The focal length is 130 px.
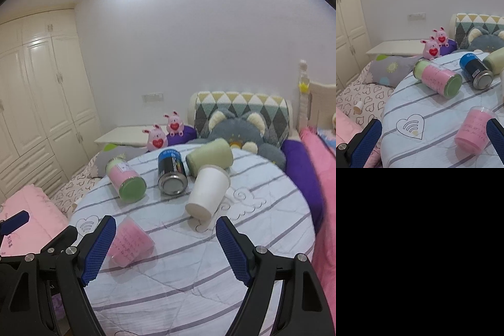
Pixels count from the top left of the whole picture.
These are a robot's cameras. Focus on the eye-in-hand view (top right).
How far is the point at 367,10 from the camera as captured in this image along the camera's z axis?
5.278 feet

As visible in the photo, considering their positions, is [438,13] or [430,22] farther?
[430,22]

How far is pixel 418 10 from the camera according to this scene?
1.304 meters

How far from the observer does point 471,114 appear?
204 millimetres

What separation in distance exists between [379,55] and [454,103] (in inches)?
50.73

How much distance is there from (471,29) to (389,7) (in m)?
1.132

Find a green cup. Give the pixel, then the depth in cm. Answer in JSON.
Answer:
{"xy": [499, 60], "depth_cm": 32.9}

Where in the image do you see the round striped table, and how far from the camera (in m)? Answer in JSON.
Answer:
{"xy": [436, 163], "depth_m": 0.192}

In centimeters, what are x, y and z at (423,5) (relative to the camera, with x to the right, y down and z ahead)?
(2.0, -89.0, 123.3)

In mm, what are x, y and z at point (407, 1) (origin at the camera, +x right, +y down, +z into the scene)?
(-173, -983, 1279)

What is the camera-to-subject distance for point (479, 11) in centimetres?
99.8

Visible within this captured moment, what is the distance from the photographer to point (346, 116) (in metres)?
0.722

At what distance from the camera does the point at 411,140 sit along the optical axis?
0.241 meters

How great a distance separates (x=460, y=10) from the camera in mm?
1090

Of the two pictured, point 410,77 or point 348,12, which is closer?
point 410,77

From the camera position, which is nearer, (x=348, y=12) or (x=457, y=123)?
(x=457, y=123)

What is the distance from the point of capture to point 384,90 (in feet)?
3.719

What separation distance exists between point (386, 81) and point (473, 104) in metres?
0.983

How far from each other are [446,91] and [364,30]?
2007 millimetres
